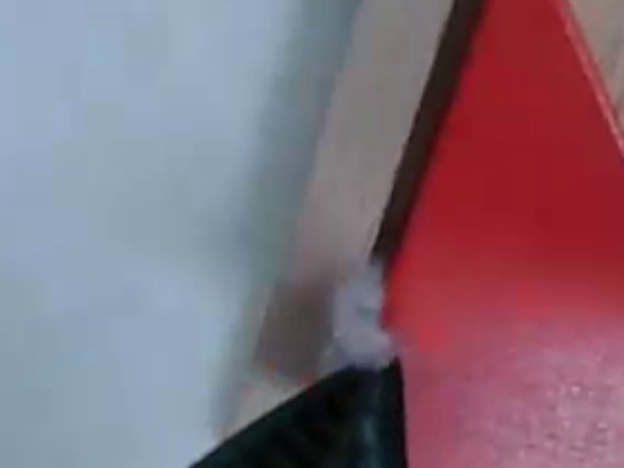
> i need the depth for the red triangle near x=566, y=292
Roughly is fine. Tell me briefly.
The red triangle near x=566, y=292 appears at a camera distance of 0.13 m.
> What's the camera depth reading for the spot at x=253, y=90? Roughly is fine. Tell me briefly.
In camera coordinates, the spot at x=253, y=90 has a depth of 0.14 m.
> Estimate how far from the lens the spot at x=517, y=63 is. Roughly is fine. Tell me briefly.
The distance from the camera to the spot at x=517, y=63 is 0.13 m.
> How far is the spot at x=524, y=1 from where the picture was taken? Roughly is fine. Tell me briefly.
The z-distance from the camera to the spot at x=524, y=1 is 0.12 m.
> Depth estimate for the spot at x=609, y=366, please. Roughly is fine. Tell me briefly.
The distance between the lens and the spot at x=609, y=366 is 0.14 m.
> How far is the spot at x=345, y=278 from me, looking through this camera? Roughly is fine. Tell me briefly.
The depth of the spot at x=345, y=278 is 0.14 m.
